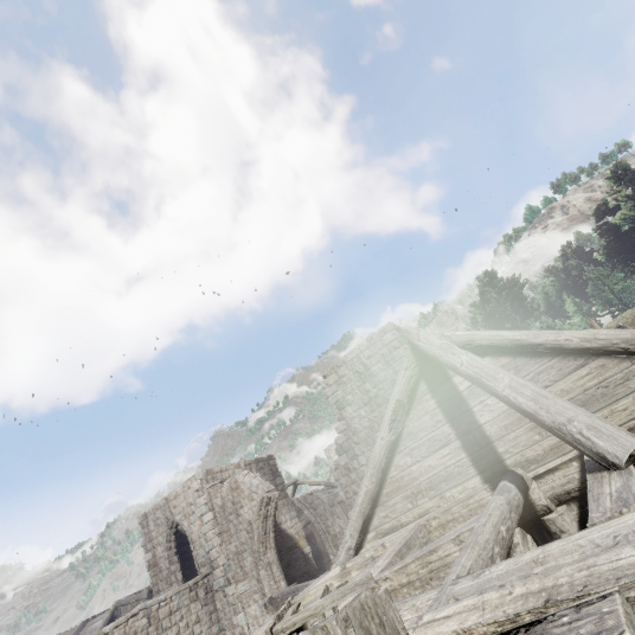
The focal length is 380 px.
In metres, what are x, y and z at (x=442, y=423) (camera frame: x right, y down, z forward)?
(2.63, 2.21, 7.81)

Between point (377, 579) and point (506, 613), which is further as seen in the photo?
point (377, 579)

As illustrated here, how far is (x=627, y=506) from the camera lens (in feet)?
9.68

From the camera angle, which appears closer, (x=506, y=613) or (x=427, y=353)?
(x=506, y=613)

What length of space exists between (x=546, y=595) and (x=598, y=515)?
1.58 meters

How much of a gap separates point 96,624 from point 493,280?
56.9 meters

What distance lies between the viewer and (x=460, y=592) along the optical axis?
3.27 meters

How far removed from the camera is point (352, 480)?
54.4 ft

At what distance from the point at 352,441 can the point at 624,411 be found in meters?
12.0

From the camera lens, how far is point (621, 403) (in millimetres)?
6110

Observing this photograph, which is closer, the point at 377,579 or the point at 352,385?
the point at 377,579

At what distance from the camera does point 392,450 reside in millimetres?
8278

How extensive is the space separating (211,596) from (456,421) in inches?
696

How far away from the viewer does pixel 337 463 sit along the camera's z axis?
17.0m

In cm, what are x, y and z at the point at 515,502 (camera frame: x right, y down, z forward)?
(293, 272, 549)

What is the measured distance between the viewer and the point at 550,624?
185 cm

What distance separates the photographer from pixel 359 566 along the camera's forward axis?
2577mm

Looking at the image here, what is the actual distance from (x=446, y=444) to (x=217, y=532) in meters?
16.2

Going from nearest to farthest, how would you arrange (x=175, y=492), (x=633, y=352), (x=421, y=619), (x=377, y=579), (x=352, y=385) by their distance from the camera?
(x=421, y=619), (x=377, y=579), (x=633, y=352), (x=352, y=385), (x=175, y=492)

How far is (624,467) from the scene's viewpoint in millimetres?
3656

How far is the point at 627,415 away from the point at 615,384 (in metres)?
0.51

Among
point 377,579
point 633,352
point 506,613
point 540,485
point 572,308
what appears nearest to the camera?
point 506,613

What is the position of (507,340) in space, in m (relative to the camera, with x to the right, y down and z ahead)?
(3.66, 0.45, 7.08)
